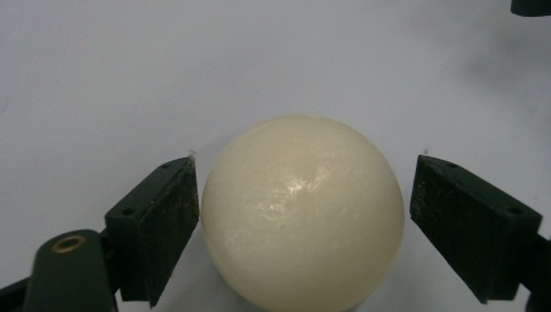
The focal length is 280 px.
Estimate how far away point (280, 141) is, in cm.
9.3
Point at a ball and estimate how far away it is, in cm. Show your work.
Pixel: (303, 203)
Opposite edges: (202, 213), (403, 213)
Span in pixels = 403 - 202 = 201 px
Actual span ≈ 6.3 cm
Distance from the camera = focal length · actual span / span in pixels = 280 · 6.3 / 201 = 8.8 cm
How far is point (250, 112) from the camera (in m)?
0.14
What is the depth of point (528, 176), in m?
0.13
